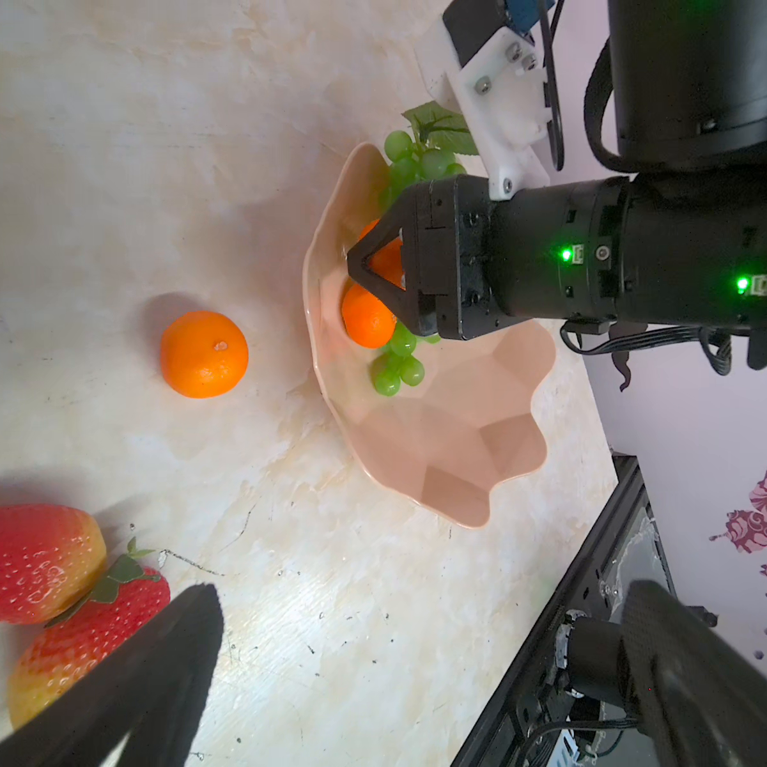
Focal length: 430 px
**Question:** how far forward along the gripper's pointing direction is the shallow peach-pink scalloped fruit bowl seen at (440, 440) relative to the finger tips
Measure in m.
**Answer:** 0.21 meters

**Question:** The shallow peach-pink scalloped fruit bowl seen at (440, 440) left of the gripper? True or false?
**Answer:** false

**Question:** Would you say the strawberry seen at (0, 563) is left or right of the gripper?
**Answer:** left

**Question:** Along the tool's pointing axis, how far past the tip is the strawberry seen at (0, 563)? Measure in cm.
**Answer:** 4 centimeters

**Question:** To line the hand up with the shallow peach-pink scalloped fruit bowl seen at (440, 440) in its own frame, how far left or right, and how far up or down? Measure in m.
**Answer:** 0.02 meters right, 0.11 meters down

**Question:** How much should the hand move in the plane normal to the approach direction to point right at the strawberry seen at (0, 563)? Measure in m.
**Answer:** 0.15 meters left, 0.04 meters down

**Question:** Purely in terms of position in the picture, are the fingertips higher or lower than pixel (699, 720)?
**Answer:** higher

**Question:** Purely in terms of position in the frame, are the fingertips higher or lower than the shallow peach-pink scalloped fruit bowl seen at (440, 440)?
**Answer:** lower

